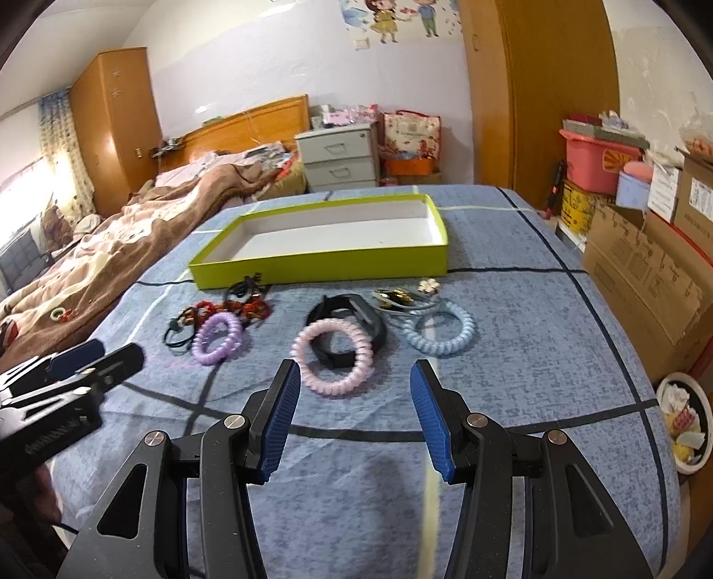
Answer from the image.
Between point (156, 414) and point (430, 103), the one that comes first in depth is point (156, 414).
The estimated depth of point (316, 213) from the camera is 38.1 cm.
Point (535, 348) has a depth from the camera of 16.9 cm.
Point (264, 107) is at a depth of 154.9 cm.
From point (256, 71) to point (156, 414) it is 217.5 cm.
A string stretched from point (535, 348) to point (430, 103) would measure 180.7 cm.
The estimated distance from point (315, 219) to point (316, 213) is 0.9 cm.
